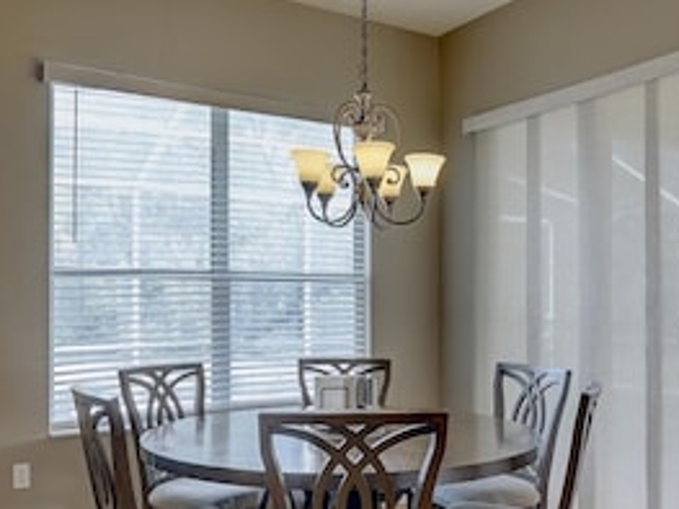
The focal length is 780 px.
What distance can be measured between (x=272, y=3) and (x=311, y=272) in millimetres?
1533

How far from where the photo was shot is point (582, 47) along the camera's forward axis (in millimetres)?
3960

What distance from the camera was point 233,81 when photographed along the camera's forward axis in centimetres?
432

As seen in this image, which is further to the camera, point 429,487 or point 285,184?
point 285,184

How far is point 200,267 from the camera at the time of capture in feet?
13.8

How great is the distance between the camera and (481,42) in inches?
184

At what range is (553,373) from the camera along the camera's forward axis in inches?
126

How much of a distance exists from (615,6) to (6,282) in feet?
10.4

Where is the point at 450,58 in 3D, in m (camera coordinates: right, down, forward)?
(0.71, -1.22, 4.94)

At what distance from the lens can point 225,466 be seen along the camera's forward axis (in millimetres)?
2229

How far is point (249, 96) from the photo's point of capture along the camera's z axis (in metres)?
4.35

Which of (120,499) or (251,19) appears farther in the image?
(251,19)

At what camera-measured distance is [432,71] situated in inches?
197

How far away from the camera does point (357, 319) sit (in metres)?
4.75

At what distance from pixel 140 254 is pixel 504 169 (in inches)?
81.4

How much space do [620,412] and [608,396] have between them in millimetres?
105

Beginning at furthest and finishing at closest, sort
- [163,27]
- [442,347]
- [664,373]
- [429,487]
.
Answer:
[442,347] → [163,27] → [664,373] → [429,487]

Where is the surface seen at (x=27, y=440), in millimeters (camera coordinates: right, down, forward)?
(-1473, 886, 3682)

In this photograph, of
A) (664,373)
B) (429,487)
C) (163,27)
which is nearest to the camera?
(429,487)

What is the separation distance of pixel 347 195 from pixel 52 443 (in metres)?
2.24

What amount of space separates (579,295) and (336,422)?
228 cm

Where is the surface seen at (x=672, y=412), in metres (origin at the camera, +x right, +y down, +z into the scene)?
(1.49, 0.71, 3.38)

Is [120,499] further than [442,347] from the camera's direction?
No
